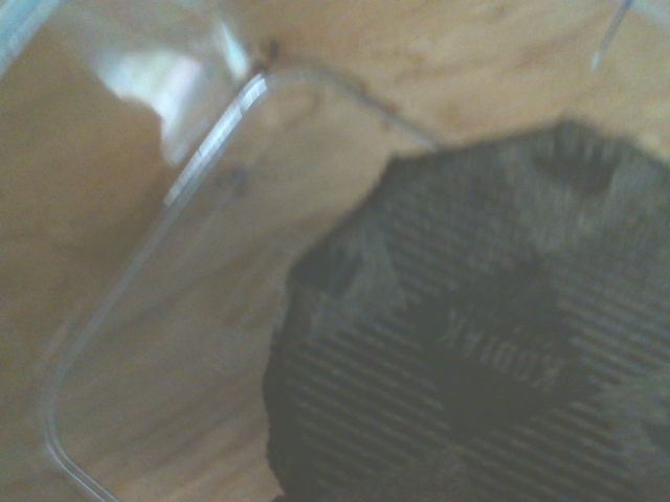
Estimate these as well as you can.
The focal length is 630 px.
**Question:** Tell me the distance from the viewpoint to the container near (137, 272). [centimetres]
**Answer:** 23.8

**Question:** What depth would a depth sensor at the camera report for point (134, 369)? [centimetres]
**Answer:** 22.8

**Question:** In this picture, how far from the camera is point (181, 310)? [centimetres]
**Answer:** 23.4

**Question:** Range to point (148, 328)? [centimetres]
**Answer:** 23.2

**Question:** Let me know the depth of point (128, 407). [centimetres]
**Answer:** 22.4

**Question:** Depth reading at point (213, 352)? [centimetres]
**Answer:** 22.9

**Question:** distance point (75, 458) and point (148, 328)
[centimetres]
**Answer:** 4.9

